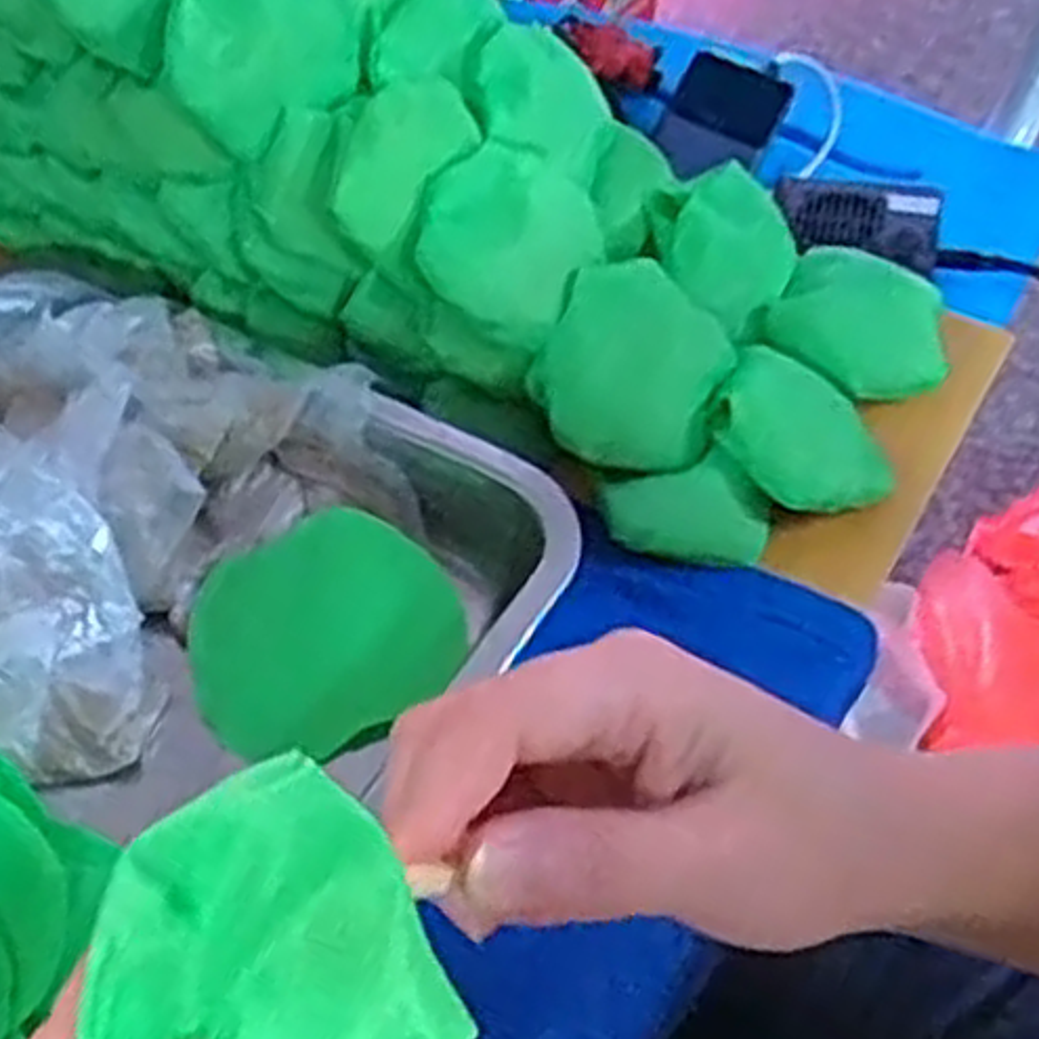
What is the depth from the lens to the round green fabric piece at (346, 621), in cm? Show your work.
Edge pixels: (196, 706), (447, 572)
Actual size across the line of sight ≈ 9.2 cm
Size in pixels = sqrt((447 - 196)^2 + (706 - 572)^2) = 285 px
Focal length ≈ 1390 px
Depth = focal length * actual size / size in pixels = 1390 * 9.2 / 285 = 44.9 cm
